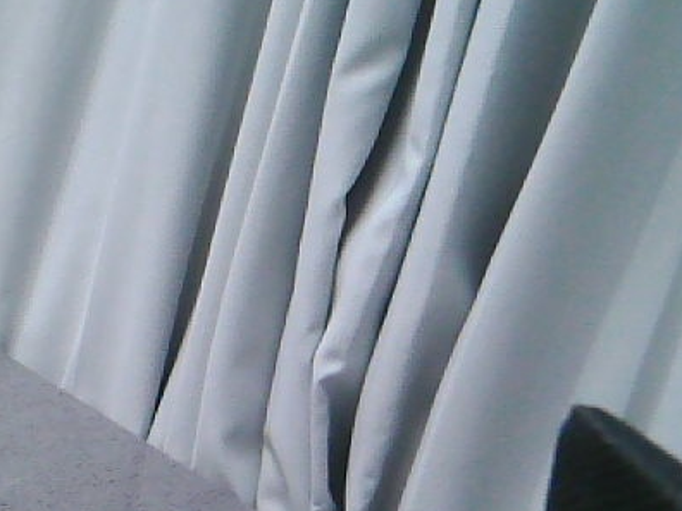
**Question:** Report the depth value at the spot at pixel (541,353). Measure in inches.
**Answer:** Close to 22.2 inches.

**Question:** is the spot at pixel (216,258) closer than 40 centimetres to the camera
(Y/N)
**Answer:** N

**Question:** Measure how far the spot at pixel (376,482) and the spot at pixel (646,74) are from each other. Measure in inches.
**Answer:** That's roughly 12.7 inches.

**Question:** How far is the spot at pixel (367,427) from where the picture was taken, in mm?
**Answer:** About 594 millimetres from the camera.

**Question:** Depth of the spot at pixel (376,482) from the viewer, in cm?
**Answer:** The depth is 60.0 centimetres.

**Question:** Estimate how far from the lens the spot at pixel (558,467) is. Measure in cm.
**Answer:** The camera is 11.7 centimetres from the spot at pixel (558,467).

